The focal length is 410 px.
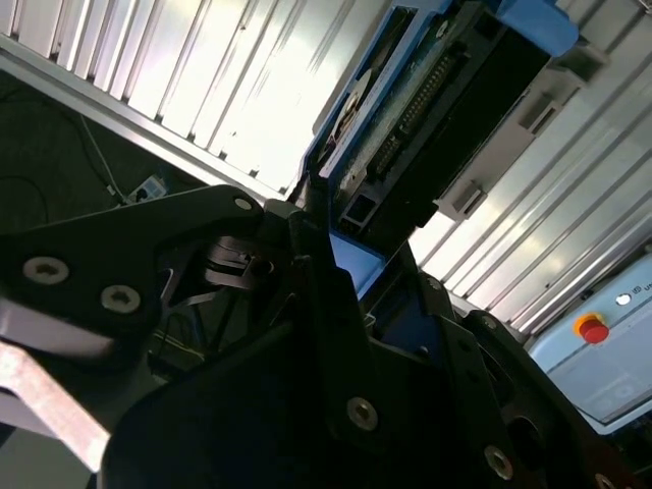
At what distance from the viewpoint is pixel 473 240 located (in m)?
0.500

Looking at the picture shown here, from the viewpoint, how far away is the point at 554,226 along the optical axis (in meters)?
0.485

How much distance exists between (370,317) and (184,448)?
8.7cm

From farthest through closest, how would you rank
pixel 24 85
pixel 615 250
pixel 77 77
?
pixel 24 85, pixel 615 250, pixel 77 77

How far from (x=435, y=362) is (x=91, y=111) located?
0.481 m

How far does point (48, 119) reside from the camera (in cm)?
129.4

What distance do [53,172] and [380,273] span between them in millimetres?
1582

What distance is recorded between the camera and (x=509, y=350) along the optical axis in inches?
4.47

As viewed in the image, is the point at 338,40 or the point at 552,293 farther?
the point at 552,293

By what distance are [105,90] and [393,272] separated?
43.5cm

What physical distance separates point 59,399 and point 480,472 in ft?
0.230

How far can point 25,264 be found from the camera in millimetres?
67

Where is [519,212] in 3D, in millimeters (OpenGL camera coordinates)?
(232, 35, -478)

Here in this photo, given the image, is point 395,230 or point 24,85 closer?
point 395,230

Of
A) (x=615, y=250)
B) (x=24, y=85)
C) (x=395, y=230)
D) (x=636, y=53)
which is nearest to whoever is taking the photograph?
(x=395, y=230)

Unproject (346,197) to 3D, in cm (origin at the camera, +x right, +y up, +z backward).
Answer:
(0.7, 1.5, -13.4)

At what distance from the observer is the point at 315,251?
10.6 centimetres

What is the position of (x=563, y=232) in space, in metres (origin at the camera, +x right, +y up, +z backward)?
(0.292, 0.011, -0.488)

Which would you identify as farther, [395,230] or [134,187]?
[134,187]

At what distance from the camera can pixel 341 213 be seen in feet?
0.434

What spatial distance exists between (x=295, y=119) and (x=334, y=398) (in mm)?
408

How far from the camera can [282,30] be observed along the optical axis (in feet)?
1.311

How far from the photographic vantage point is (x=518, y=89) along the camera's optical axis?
4.18 inches
